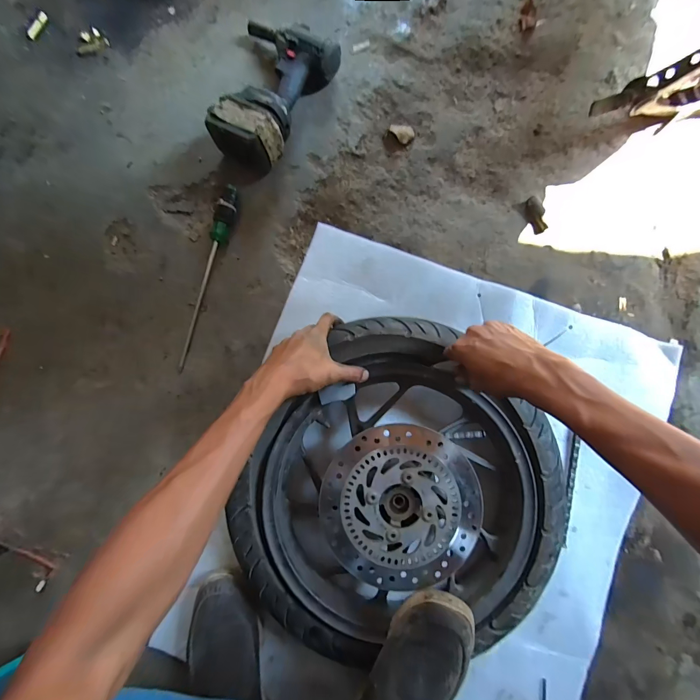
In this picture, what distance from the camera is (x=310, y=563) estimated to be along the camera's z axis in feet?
1.641

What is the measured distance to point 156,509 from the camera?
28.9 cm

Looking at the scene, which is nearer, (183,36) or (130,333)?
(130,333)

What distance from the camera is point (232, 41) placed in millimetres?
687

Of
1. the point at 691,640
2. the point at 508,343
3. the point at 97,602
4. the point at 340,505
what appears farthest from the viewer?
the point at 691,640

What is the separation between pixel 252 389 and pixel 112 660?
0.769ft

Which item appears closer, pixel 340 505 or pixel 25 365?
pixel 340 505

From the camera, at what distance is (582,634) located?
508 millimetres

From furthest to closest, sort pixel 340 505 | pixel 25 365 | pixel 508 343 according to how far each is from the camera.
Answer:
pixel 25 365 → pixel 340 505 → pixel 508 343

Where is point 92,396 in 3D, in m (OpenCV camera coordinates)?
(-0.459, 0.083, 0.604)

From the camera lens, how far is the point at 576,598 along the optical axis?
51.2 cm

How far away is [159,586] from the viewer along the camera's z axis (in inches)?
10.65

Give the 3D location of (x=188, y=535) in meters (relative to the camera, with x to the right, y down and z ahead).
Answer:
(-0.139, 0.160, 0.292)

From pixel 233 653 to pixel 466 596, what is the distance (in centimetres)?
33.9

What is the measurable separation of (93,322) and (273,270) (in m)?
0.343

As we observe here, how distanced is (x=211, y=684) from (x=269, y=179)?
0.795 m

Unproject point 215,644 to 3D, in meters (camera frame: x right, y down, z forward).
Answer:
(-0.190, 0.416, 0.479)

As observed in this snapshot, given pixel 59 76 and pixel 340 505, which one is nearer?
pixel 340 505

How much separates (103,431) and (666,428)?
2.500ft

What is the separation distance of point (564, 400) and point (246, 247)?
1.784 feet

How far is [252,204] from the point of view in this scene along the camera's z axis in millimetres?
619

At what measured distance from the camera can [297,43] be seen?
60.0 centimetres

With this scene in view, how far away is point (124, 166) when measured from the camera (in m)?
0.653
